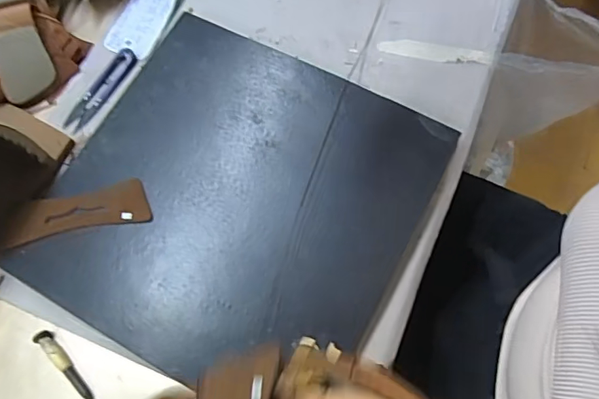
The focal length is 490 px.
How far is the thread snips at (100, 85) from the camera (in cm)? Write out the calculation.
Edge pixels: (133, 52), (68, 130)
Actual size ~ 10.3 cm
Size in pixels = sqrt((133 - 68)**2 + (130 - 52)**2) = 102 px
Depth = focal length * actual size / size in pixels = 490 * 10.3 / 102 = 49.5 cm
